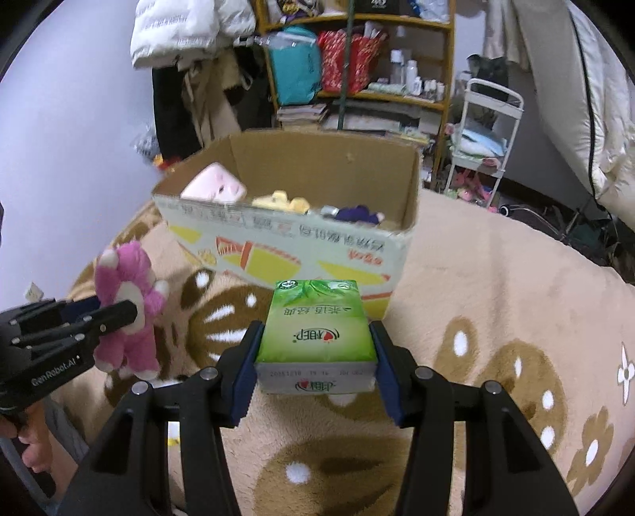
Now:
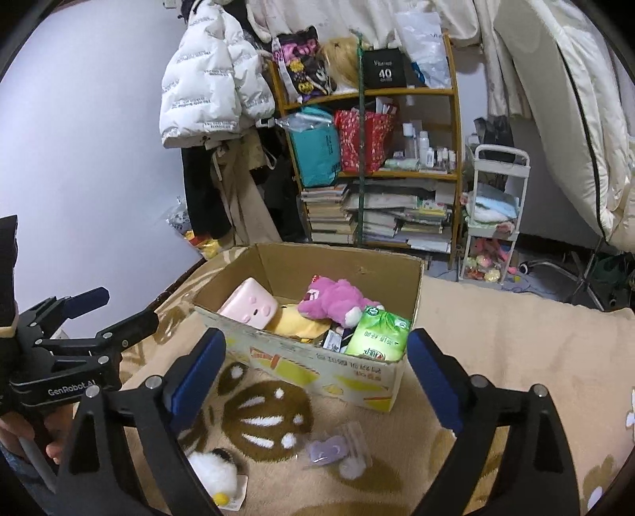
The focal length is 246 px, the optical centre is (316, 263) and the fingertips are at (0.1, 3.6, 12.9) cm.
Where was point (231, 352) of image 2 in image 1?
[195, 253]
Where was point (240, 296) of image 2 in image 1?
[204, 174]
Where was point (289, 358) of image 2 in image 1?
[264, 242]
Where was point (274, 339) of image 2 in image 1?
[246, 215]
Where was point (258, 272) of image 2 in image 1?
[227, 161]
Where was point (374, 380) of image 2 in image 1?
[372, 264]
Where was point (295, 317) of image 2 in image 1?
[269, 203]
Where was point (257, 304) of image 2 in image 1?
[224, 181]
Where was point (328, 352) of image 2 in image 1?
[316, 221]
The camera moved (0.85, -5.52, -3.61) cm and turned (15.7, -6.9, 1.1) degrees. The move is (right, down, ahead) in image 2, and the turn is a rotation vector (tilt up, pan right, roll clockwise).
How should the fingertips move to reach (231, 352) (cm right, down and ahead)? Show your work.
In image 1: (195, 253)
Lens distortion: too large to triangulate
Estimated depth ≈ 29.6 cm
Right of the camera ≈ -11.2 cm
Down from the camera ≈ 11.7 cm
From the fingertips = (right, down, depth) - fingertips = (-11.2, 11.7, 29.6) - (0.1, 3.6, 12.9) = (-11.3, 8.1, 16.7) cm
Between the fingers? no
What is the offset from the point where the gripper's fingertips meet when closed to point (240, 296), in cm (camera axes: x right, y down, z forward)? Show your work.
In image 1: (204, 174)
Lens distortion: too large to triangulate
Estimated depth ≈ 27.7 cm
Right of the camera ≈ -9.0 cm
Down from the camera ≈ 3.8 cm
From the fingertips = (right, down, depth) - fingertips = (-9.0, 3.8, 27.7) - (0.1, 3.6, 12.9) = (-9.1, 0.2, 14.8) cm
Between the fingers? no
